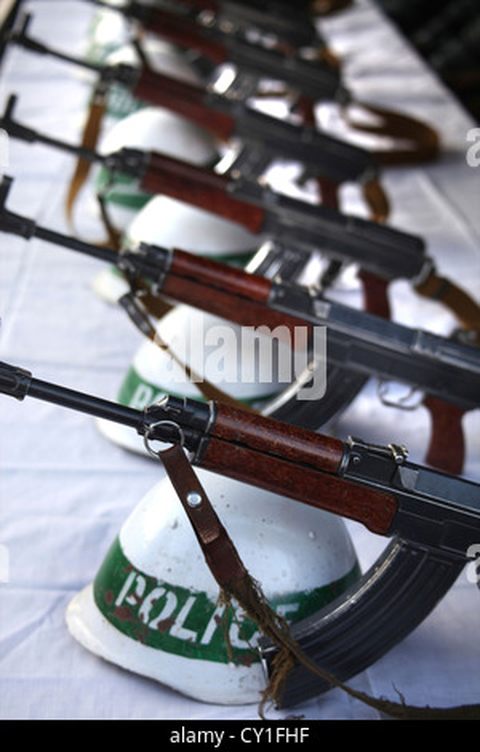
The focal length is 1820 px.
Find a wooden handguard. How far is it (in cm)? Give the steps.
Position in the image: (293, 468)
Endpoints: (212, 429), (394, 516)
Size in pixels = √((394 - 212)² + (516 - 429)²) = 202 px
Actual size ≈ 19.4 cm
Distance = focal length × actual size / size in pixels = 1820 × 19.4 / 202 = 174.8 cm
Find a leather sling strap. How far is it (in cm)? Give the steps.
Position in the image: (204, 519)
Endpoints: (170, 448), (232, 581)
Size in pixels = √((232 - 170)² + (581 - 448)²) = 147 px
Actual size ≈ 14.0 cm
Distance = focal length × actual size / size in pixels = 1820 × 14.0 / 147 = 173.3 cm
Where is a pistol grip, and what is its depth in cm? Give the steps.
Position in the image: (445, 437)
Endpoints: (440, 400), (450, 474)
Size in pixels = √((450 - 440)² + (474 - 400)²) = 75 px
Actual size ≈ 9.3 cm
Distance = focal length × actual size / size in pixels = 1820 × 9.3 / 75 = 225.7 cm
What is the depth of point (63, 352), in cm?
246.9
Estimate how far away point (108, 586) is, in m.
1.891
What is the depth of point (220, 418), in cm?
173.0
